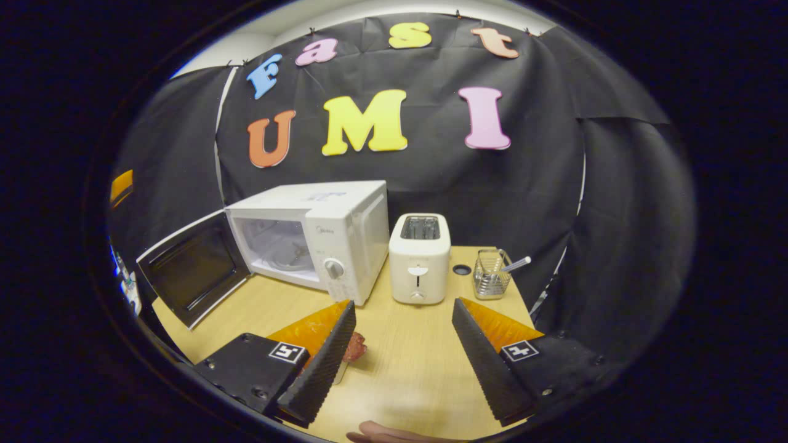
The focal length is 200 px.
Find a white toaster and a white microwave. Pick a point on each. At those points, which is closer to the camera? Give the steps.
White toaster: pixel (420, 243), depth ≈ 38.4 cm
White microwave: pixel (310, 228), depth ≈ 33.4 cm
Depths: 33.4 < 38.4
Closer to the camera: white microwave
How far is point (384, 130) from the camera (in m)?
0.65
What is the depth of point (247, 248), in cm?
47.6
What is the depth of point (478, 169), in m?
0.63
